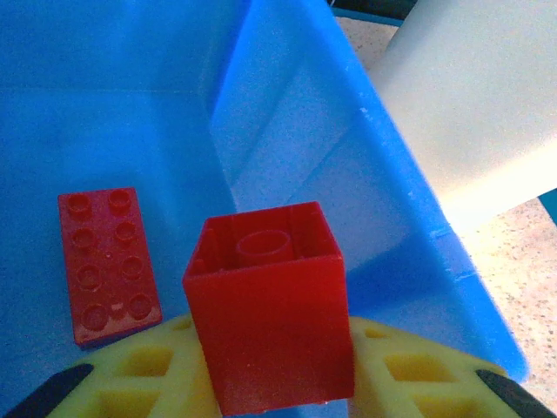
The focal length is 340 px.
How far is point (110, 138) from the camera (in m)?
0.186
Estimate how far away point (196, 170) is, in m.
0.197
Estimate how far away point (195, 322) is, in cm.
6.8
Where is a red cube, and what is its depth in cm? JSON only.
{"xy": [270, 296], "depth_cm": 6.8}
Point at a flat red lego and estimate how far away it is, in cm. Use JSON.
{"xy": [109, 261], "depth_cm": 13.8}
